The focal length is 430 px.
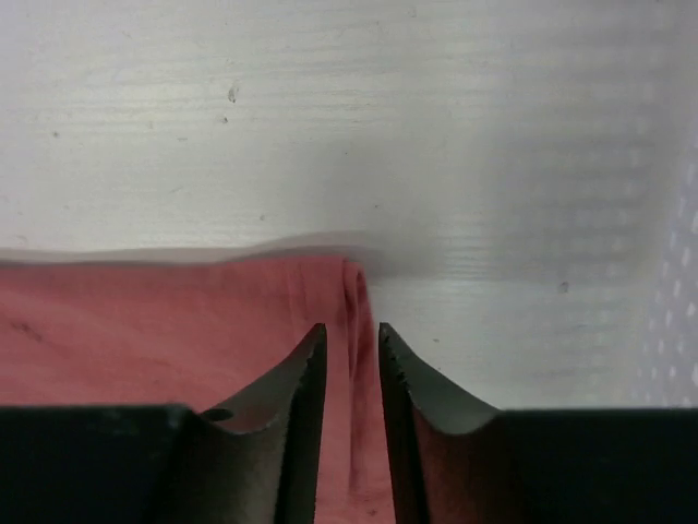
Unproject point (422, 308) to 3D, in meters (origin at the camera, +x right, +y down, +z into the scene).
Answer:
(0.026, 0.016, 0.176)

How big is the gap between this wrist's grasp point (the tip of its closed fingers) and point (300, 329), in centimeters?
3.6

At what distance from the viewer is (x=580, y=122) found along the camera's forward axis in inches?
5.53

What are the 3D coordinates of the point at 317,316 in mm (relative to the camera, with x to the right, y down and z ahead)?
(-16, 19, 173)

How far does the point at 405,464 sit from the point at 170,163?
133 millimetres

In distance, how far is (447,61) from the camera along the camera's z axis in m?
0.136

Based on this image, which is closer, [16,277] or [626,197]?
[626,197]

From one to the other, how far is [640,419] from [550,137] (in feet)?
0.429

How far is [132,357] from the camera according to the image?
192 millimetres

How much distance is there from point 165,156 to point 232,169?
2.6cm

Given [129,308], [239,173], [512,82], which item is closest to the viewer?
[512,82]

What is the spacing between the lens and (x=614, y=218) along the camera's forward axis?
15.3 cm

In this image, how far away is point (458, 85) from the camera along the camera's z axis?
0.457 feet

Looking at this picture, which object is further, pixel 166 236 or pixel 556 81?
pixel 166 236

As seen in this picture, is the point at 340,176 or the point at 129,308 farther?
the point at 129,308

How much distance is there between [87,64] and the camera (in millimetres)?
146

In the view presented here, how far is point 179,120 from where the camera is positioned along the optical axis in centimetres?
15.2

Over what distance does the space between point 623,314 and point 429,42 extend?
0.416 ft

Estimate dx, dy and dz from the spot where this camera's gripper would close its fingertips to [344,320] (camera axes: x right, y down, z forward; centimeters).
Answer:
(-0.4, 0.3, 2.2)

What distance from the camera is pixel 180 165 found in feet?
0.521

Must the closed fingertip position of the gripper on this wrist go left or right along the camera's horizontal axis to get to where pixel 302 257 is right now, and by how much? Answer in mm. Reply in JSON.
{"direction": "left", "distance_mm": 20}

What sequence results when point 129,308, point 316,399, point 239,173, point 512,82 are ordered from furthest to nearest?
point 129,308
point 239,173
point 512,82
point 316,399

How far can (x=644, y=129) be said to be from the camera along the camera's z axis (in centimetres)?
14.0

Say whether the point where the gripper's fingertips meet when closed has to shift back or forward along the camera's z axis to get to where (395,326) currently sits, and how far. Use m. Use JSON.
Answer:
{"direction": "forward", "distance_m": 0.031}

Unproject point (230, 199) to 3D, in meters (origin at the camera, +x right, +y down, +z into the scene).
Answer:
(-0.048, -0.026, 0.163)

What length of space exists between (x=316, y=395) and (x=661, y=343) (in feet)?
0.477

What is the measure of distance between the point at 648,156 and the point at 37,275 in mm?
241
